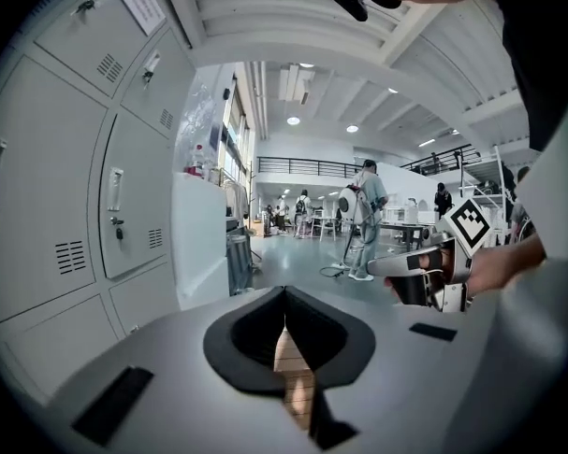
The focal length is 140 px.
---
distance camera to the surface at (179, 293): 51 cm.
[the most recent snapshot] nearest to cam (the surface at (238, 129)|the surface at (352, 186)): The surface at (352, 186).
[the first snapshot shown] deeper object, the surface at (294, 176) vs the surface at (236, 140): The surface at (294, 176).
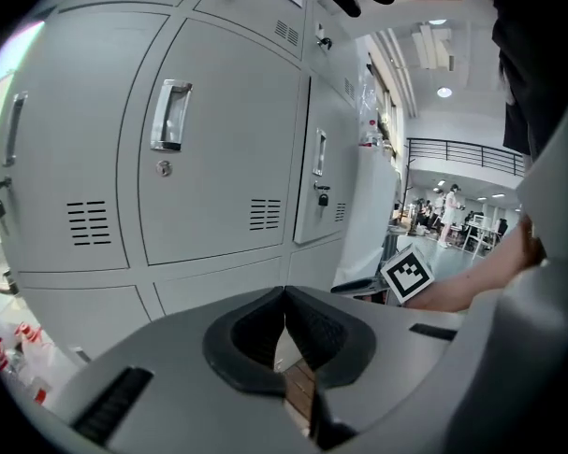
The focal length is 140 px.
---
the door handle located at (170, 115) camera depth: 13 cm.
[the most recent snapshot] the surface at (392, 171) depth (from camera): 65 cm.
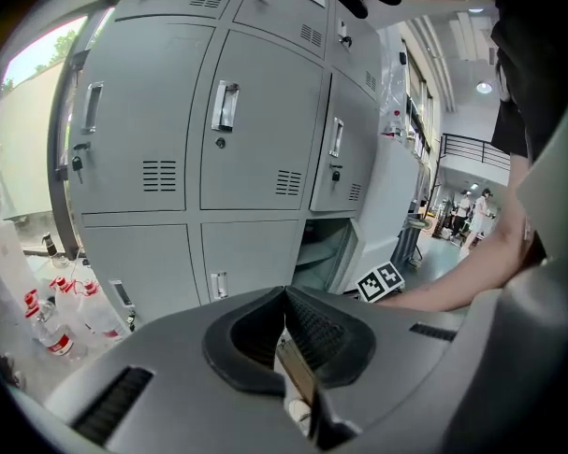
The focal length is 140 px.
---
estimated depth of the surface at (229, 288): 39 cm.
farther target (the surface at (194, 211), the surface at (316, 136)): The surface at (316, 136).
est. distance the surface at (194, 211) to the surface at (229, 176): 11 cm.
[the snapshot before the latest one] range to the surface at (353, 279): 56 cm.
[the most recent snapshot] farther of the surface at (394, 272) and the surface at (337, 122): The surface at (337, 122).
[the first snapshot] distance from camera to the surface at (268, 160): 539 cm.
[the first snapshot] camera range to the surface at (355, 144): 518 cm.
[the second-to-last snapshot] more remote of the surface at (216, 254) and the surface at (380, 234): The surface at (380, 234).
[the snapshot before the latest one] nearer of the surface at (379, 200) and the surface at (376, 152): The surface at (376, 152).
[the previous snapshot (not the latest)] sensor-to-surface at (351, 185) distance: 47 cm.
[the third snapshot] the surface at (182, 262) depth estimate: 29 cm.
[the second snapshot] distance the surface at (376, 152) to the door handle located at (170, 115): 63 cm.
